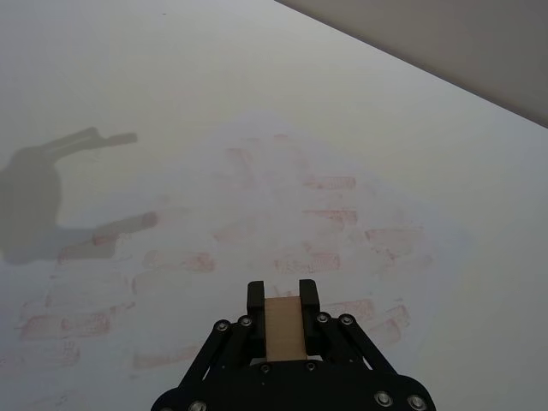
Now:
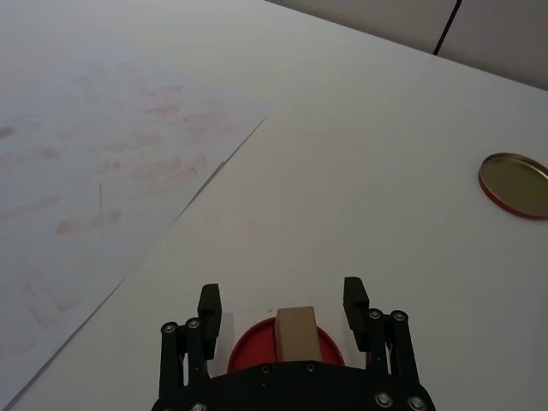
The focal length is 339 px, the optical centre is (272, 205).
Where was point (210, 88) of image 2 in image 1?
[392, 189]
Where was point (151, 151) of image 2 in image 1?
[331, 283]
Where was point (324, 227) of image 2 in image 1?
out of view
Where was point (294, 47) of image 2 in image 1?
[483, 141]
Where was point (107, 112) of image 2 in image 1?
[268, 207]
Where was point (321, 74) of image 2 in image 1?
[527, 187]
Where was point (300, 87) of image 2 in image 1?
[506, 205]
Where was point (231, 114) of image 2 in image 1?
[426, 235]
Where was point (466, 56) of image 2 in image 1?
out of view
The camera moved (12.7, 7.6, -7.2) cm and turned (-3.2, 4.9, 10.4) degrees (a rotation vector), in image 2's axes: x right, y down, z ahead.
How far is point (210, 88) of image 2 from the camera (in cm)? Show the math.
Same point in image 1: (392, 189)
Lens distortion: small
Without the rotation = (392, 189) rotated by (3.2, -4.9, -10.4) degrees = (355, 152)
Parallax in x = 355 − 210 = 145 px
Pixels from centre = 355 − 272 = 83 px
Depth = (focal length × move right − pixels from centre × move ahead) / parallax = (339 × 12.7 − 83 × (-7.2)) / 145 = (4305.3 − (-597.6)) / 145 = 4902.9 / 145 = 33.8 cm
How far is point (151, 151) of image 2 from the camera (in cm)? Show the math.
Same point in image 1: (331, 283)
Lens distortion: small
Without the rotation = (331, 283) rotated by (3.2, -4.9, -10.4) degrees = (312, 254)
Parallax in x = 312 − 151 = 161 px
Pixels from centre = 312 − 272 = 40 px
Depth = (focal length × move right − pixels from centre × move ahead) / parallax = (339 × 12.7 − 40 × (-7.2)) / 161 = (4305.3 − (-288)) / 161 = 4593.3 / 161 = 28.5 cm
